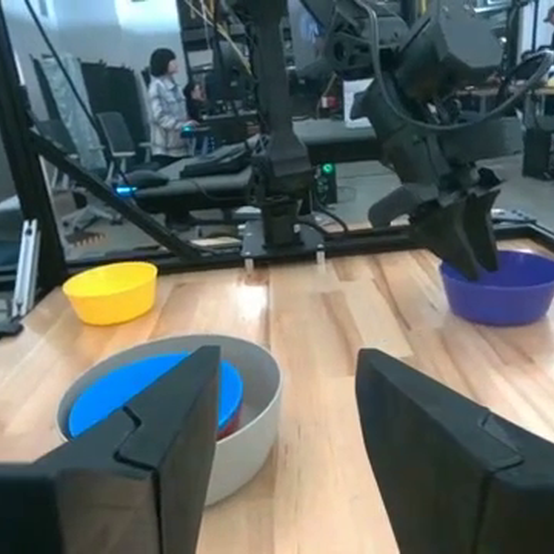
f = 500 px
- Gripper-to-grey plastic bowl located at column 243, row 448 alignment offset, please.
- left 0.015 meters, then down 0.146 meters
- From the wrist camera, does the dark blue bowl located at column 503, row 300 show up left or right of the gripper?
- right
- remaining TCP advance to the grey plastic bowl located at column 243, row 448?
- 0.151 meters
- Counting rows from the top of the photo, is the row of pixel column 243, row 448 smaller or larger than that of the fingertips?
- larger
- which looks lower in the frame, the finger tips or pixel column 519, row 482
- pixel column 519, row 482
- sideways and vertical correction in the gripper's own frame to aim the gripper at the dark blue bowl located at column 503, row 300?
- right 0.235 meters, then down 0.133 meters
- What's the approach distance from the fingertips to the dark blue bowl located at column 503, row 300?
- 0.350 meters
